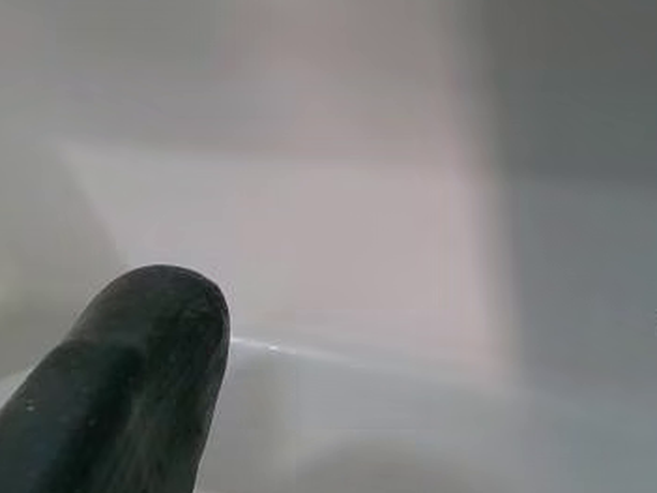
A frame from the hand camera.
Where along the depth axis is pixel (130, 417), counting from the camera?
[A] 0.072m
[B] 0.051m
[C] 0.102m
A
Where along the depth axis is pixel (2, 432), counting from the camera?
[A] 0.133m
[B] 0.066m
B
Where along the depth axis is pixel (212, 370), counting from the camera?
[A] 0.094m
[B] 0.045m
A
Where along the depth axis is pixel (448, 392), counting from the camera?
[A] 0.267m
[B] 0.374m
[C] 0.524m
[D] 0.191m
A
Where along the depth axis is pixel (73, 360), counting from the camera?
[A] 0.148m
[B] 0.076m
B
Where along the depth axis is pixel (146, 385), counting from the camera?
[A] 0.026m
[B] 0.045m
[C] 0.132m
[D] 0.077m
D
